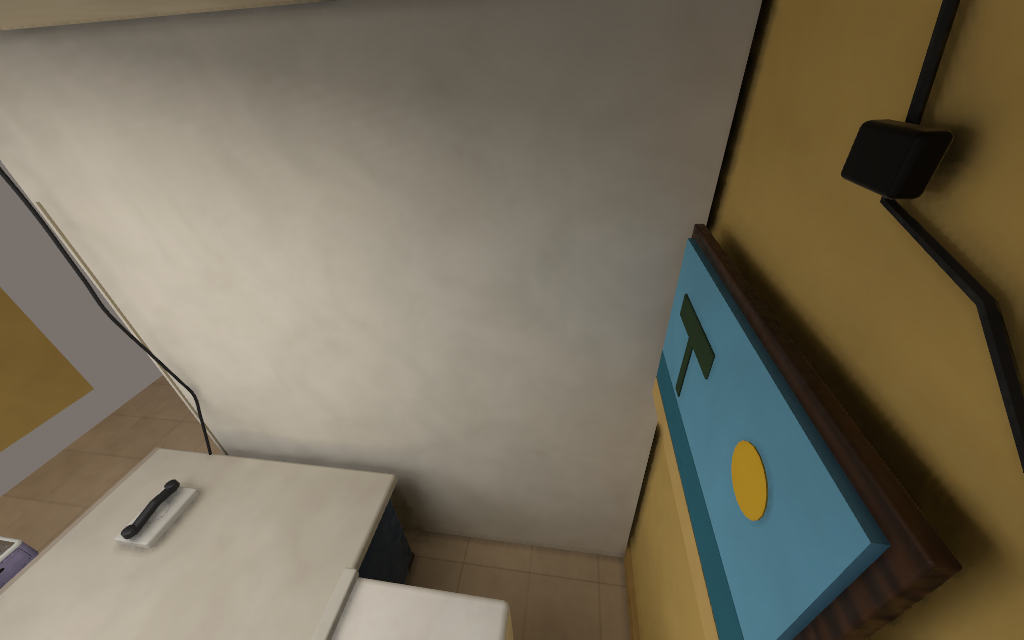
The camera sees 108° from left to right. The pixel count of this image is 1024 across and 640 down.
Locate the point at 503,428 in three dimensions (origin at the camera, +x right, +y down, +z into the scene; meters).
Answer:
(-0.045, 0.570, 1.979)

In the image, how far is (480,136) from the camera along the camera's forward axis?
1.197 metres

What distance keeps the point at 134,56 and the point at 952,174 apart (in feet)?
6.671

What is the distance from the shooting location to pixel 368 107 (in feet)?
3.932

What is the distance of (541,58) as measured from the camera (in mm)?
1059

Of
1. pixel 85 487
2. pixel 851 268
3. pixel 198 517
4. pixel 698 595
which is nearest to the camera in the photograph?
pixel 851 268

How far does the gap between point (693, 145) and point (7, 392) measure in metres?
5.991

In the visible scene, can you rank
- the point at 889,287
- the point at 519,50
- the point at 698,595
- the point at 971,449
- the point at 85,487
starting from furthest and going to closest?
the point at 85,487 → the point at 519,50 → the point at 698,595 → the point at 889,287 → the point at 971,449

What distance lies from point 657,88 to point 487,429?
164.3 centimetres

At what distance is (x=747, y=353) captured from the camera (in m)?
0.740

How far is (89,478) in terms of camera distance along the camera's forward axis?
128.48 inches

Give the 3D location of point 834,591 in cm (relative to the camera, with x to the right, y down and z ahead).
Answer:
(42.4, 35.7, 49.5)

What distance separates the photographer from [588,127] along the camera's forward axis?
3.733 ft

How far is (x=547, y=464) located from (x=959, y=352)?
184.4 centimetres

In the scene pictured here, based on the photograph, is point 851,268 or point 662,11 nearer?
point 851,268

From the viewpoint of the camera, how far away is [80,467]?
3.363 metres

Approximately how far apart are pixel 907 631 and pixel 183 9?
2.018 metres

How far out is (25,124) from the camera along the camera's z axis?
1.410 metres

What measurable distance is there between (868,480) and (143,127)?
7.065 ft

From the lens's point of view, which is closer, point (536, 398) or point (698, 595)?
point (698, 595)

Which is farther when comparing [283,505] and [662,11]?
[283,505]

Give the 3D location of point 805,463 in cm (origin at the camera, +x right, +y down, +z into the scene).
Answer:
(42.7, 20.9, 54.8)

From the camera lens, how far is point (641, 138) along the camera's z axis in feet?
3.717
